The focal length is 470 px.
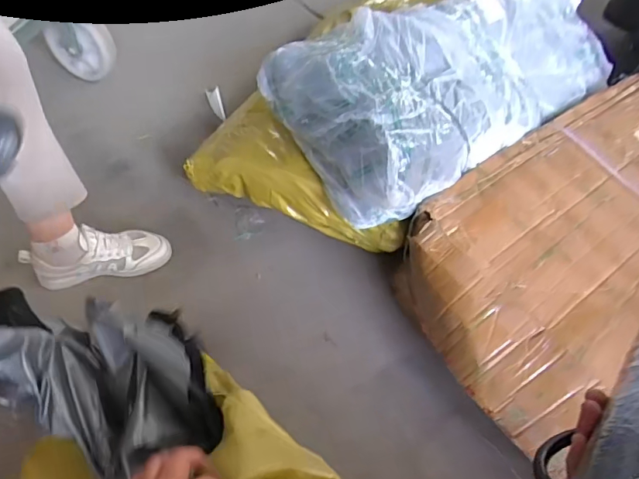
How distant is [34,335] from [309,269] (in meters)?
0.55

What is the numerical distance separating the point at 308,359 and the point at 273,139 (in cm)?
43.7

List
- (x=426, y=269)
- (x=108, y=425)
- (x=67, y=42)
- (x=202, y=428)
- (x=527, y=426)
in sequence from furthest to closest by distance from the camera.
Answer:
(x=67, y=42) > (x=426, y=269) > (x=527, y=426) > (x=202, y=428) > (x=108, y=425)

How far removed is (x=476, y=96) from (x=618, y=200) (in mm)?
328

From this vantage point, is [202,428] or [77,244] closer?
[202,428]

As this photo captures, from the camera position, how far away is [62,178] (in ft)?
2.50

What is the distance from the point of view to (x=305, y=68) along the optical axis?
0.81m

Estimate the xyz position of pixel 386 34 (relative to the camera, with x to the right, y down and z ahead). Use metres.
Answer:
(0.108, -0.342, 0.863)

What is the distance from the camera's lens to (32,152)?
0.70 m

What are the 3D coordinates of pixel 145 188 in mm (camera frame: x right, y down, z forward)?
(-411, -118, 1099)

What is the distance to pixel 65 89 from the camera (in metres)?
1.22

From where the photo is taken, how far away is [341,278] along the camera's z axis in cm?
93.2

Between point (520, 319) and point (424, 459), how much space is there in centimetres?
27.5

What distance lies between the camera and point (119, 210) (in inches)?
40.95

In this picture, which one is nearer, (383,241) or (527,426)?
(527,426)

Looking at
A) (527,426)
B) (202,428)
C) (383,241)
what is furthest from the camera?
(383,241)

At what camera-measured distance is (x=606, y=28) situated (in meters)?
1.66

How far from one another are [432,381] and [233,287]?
17.24 inches

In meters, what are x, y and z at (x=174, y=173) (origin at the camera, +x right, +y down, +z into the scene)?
(-0.349, -0.155, 1.130)

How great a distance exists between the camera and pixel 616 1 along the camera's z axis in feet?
5.77

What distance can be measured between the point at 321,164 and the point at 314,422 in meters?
0.47

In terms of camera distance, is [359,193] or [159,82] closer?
[359,193]

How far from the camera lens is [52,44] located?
1.22 m
